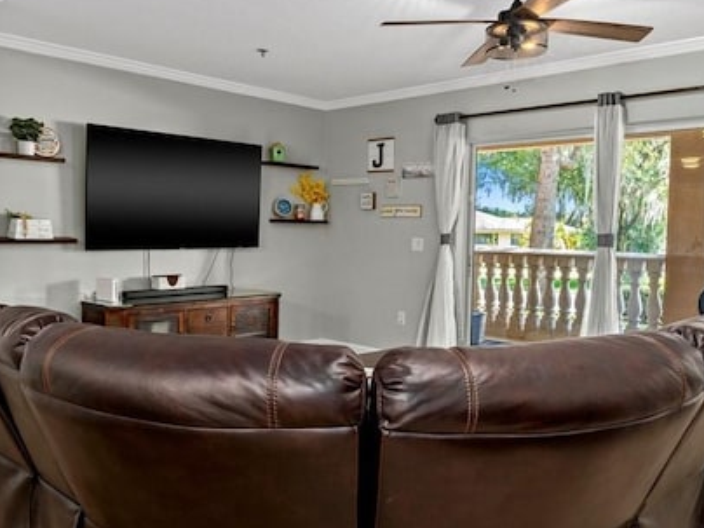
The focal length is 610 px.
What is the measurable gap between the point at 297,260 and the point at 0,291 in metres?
2.67

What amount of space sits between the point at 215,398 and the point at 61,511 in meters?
0.93

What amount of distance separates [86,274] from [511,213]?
3.53 metres

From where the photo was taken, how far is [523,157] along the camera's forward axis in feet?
16.8

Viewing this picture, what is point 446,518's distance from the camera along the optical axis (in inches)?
55.8

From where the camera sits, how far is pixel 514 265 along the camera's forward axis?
5451 millimetres

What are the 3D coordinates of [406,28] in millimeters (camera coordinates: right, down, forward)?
(346, -1486, 3752)

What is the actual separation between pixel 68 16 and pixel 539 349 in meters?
3.53

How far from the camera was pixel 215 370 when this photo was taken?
1.35 meters

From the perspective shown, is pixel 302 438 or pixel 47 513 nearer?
pixel 302 438

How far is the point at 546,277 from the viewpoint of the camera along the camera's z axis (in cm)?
531

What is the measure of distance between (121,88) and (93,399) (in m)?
3.87

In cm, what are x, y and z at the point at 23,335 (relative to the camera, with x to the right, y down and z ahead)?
(-95, 21, 176)

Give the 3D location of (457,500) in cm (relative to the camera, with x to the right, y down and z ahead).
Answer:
(24, 53, 140)

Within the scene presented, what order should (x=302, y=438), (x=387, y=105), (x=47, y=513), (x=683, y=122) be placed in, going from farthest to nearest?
(x=387, y=105)
(x=683, y=122)
(x=47, y=513)
(x=302, y=438)

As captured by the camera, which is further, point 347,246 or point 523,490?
point 347,246

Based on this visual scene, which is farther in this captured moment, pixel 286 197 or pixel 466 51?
pixel 286 197

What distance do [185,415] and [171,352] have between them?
0.50 ft

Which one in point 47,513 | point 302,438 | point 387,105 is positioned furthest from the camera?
point 387,105

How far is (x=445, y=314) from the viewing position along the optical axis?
17.1 ft

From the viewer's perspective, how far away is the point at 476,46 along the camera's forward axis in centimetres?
414

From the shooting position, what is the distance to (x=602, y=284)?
4.31 m

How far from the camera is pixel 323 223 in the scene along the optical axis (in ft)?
20.3
